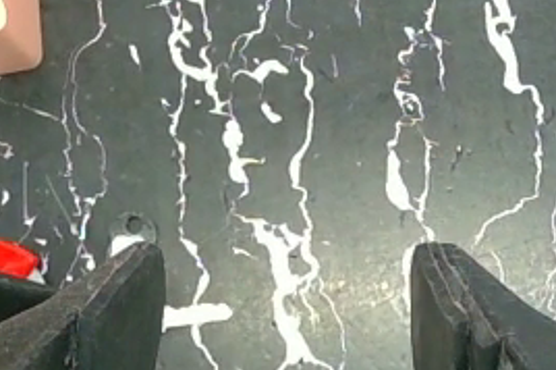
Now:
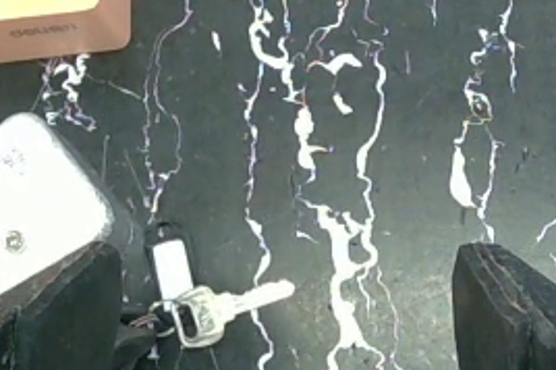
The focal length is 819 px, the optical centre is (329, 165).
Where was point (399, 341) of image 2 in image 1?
[346, 353]
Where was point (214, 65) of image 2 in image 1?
[134, 80]
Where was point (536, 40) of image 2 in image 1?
[462, 36]
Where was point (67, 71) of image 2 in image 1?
out of view
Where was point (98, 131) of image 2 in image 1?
[16, 158]
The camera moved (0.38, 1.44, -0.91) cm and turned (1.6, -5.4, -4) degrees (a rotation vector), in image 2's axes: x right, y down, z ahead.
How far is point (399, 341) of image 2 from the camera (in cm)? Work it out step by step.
In image 1: (346, 353)
Lens distortion: small
With the camera's turn undone = (346, 353) rotated by (-1.6, 5.4, 4) degrees = (410, 382)
Disparity in y = 382 − 341 = 41 px
Pixels from centre = 382 − 165 = 217 px
Depth = (focal length × move down − pixels from centre × move ahead) ÷ disparity = (819 × 1.44 − 217 × (-0.91)) ÷ 41 = (1179.36 − (-197.47)) ÷ 41 = 1376.83 ÷ 41 = 33.6 cm
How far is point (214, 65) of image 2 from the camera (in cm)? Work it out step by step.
In image 1: (134, 80)
Lens distortion: small
With the camera's turn undone = (134, 80) rotated by (-1.6, 5.4, 4) degrees = (220, 94)
Disparity in y = 94 − 65 = 29 px
Pixels from centre = 94 − 165 = -71 px
Depth = (focal length × move down − pixels from centre × move ahead) ÷ disparity = (819 × 1.44 − (-71) × (-0.91)) ÷ 29 = (1179.36 − 64.61) ÷ 29 = 1114.75 ÷ 29 = 38.4 cm
